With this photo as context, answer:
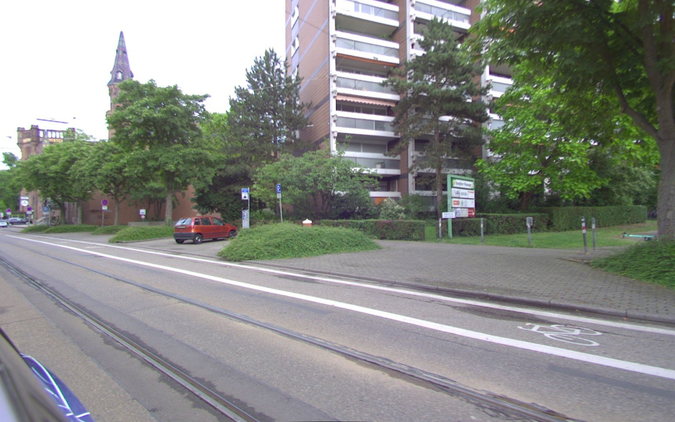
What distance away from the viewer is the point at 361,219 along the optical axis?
22396 mm

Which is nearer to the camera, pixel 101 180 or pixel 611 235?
pixel 611 235

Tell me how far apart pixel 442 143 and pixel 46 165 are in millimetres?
42421

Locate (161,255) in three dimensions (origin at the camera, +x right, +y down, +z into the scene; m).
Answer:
(-6.87, 1.79, 14.10)

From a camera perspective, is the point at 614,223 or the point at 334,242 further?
the point at 614,223

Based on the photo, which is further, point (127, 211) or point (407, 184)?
point (127, 211)

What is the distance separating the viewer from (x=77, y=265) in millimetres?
11141

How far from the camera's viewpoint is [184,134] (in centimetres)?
2441

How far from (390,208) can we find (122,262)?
13.7 meters

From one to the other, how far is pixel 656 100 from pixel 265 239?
11.3 metres

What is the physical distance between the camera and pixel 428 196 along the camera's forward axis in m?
25.4

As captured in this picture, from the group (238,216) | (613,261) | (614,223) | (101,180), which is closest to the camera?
(613,261)

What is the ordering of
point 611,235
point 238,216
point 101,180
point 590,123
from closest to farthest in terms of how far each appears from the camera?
point 590,123 → point 611,235 → point 238,216 → point 101,180

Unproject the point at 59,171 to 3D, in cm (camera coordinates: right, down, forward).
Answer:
(-2903, -396, 3738)

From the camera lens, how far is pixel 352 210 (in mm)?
21618

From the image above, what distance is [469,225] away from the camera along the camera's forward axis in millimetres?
16674

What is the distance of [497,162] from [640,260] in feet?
50.2

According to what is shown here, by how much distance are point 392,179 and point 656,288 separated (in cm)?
2150

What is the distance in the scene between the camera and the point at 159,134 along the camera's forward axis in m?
24.6

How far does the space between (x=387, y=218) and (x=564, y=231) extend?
9.47m

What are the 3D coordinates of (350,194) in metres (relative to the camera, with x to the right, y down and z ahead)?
(1.21, -0.98, 22.87)

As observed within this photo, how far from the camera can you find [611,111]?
35.3ft

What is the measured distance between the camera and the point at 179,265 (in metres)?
10.9
